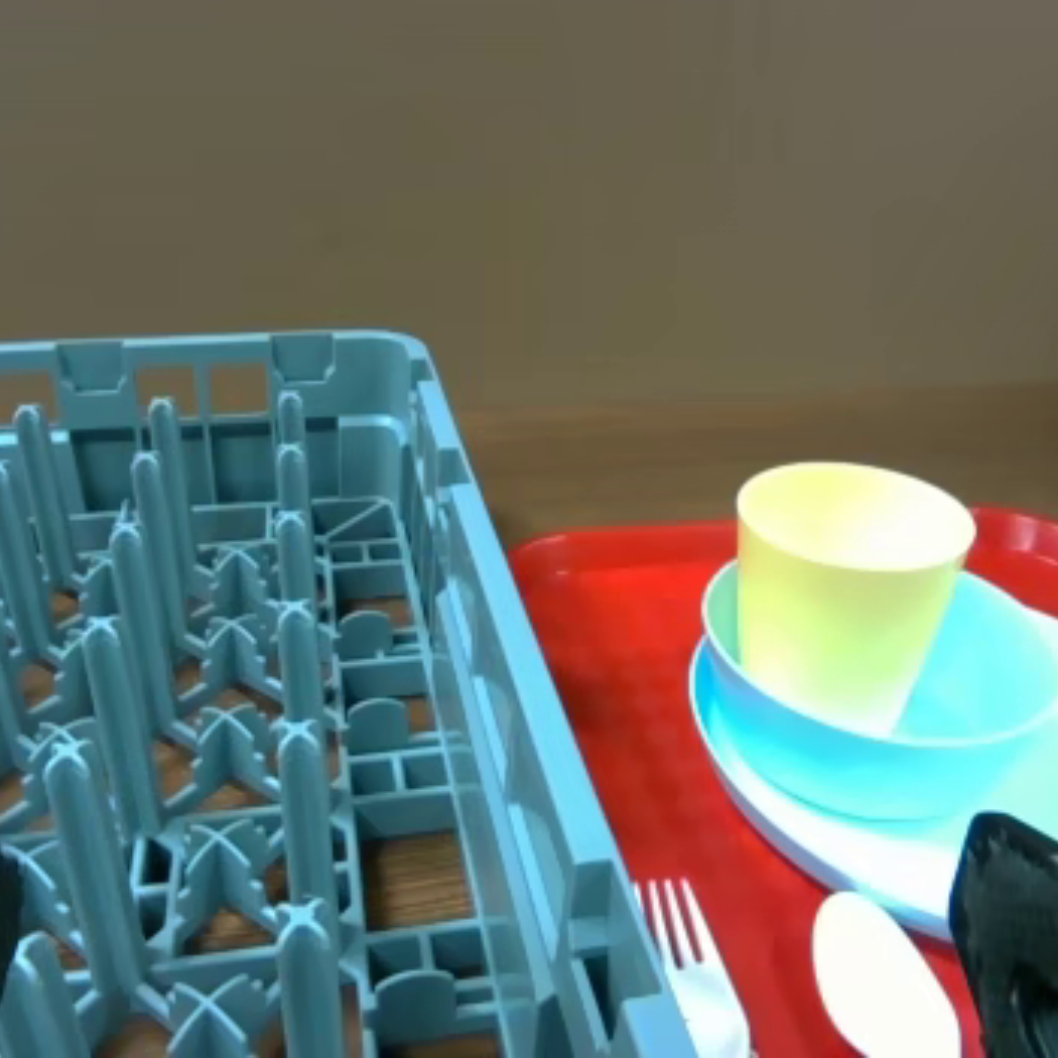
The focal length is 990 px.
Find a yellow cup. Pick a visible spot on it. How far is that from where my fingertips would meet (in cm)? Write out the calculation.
Where the fingertips would meet: at (474, 864), depth ≈ 9.5 cm
Yellow cup: at (856, 533), depth ≈ 33.5 cm
Ahead = object depth − fingertip depth = 33.5 − 9.5 = 24.0 cm
Right of the fingertips ≈ 12.8 cm
Down from the fingertips ≈ -2.8 cm
Straight-line distance = √(ahead² + right² + down²) = √(24.0² + 12.8² + (-2.8)²) = 27.3 cm
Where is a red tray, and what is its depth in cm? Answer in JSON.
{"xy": [609, 578], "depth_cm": 45.5}
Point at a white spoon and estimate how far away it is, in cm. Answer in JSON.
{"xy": [884, 996], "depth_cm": 26.5}
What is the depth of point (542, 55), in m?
0.531
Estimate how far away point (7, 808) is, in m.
0.324
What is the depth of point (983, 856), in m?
0.090
